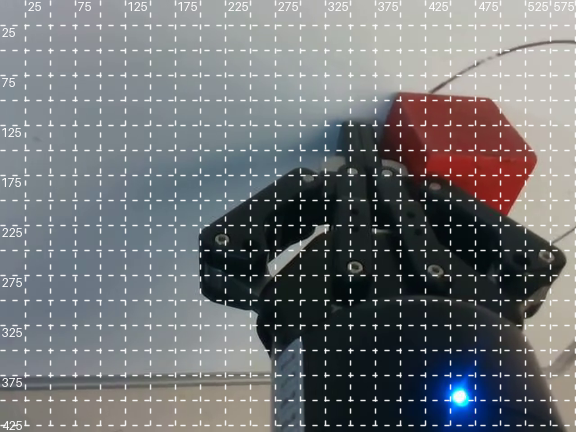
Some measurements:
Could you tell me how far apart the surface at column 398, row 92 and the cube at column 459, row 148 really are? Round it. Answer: 5 centimeters
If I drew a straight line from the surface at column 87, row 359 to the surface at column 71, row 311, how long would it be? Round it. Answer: 5 centimeters
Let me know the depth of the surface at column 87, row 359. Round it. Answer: 37 centimeters
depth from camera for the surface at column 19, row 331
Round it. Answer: 34 centimeters
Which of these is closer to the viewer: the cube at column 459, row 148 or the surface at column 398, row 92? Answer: the cube at column 459, row 148
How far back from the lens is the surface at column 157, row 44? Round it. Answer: 23 centimeters
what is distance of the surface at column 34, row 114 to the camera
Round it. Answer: 24 centimeters
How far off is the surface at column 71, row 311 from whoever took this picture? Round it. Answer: 34 centimeters
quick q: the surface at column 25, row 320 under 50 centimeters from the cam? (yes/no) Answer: yes
